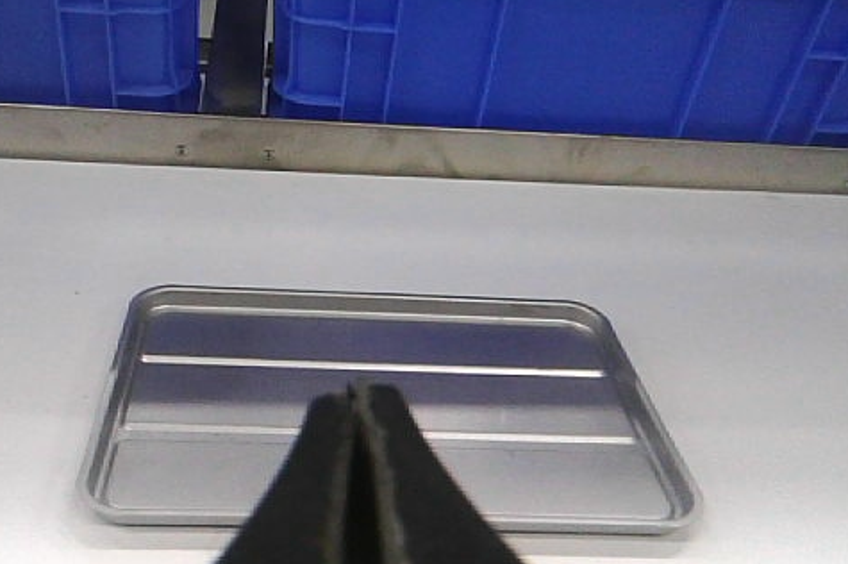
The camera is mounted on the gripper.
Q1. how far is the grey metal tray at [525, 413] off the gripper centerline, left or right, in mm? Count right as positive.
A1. 77

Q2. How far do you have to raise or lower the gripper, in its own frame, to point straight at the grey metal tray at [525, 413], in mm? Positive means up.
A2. -148

